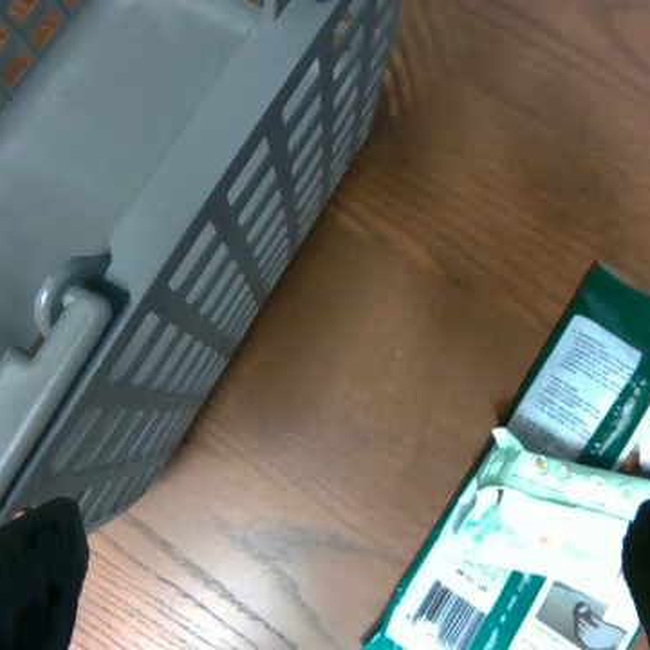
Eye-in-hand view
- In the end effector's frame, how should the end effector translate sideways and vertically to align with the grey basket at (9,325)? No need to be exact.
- left 228 mm, down 100 mm
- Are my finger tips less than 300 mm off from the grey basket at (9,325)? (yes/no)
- no
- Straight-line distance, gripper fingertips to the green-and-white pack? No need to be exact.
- 344 mm
